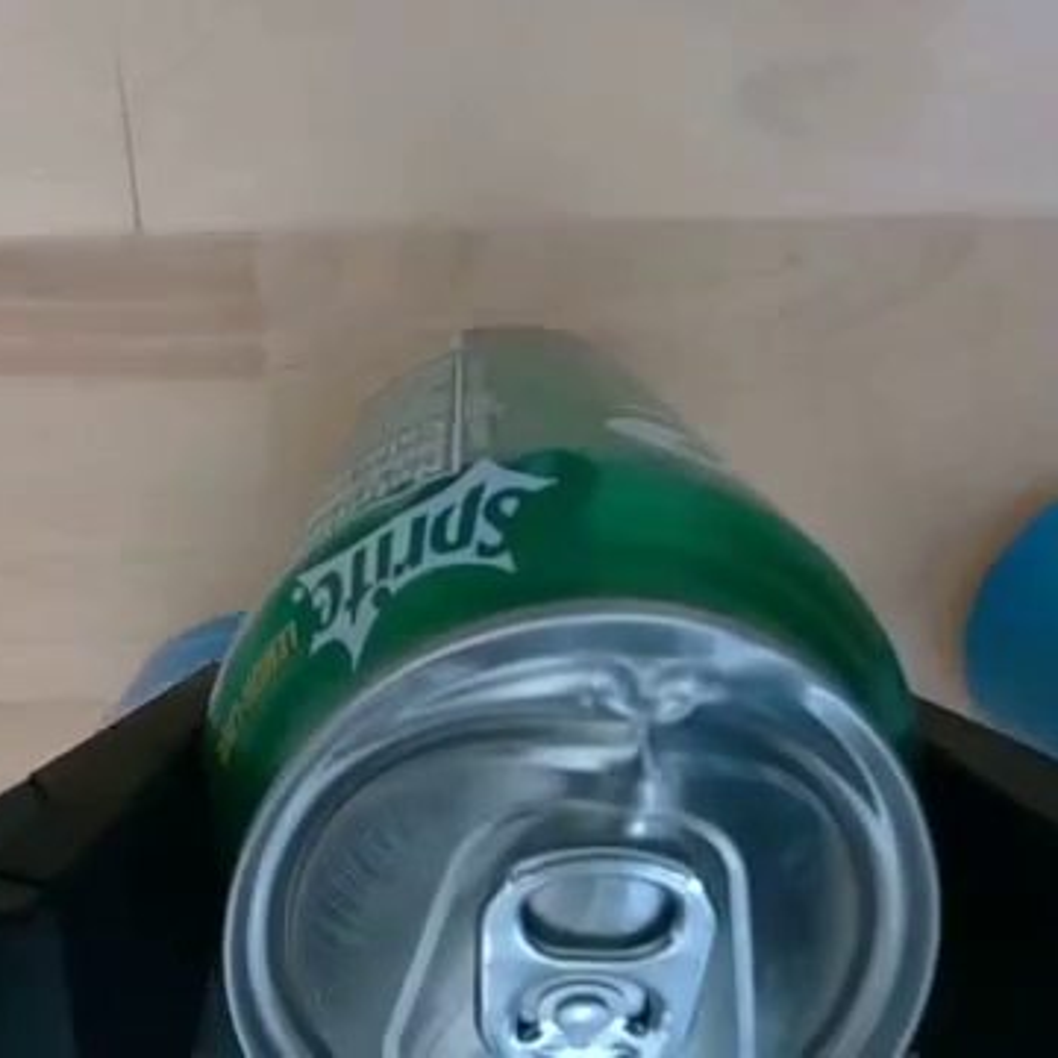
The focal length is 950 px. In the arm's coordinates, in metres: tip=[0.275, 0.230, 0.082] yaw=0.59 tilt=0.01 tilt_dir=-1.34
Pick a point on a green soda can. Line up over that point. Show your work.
Green soda can: pixel (562, 706)
Going straight down, the gripper lands at: (546, 694)
Offset right in the picture ~ -0.002 m
Offset up in the picture ~ 0.018 m
Picture right, in the arm's axes = (cos(yaw), sin(yaw)) = (cos(0.59), sin(0.59)) = (0.831, 0.556)
Picture up, in the arm's axes = (-sin(yaw), cos(yaw)) = (-0.556, 0.831)
Move = offset right * picture right + offset up * picture up = -0.002 * (0.831, 0.556) + 0.018 * (-0.556, 0.831) = (-0.012, 0.014) m
Goal = tip + move = (0.275, 0.230) + (-0.012, 0.014) = (0.263, 0.244) m
Distance to move = sqrt((-0.012)**2 + 0.014**2) = 0.018 m
Already lined up (within 0.02 m)? 0.018 < 0.02, so yes
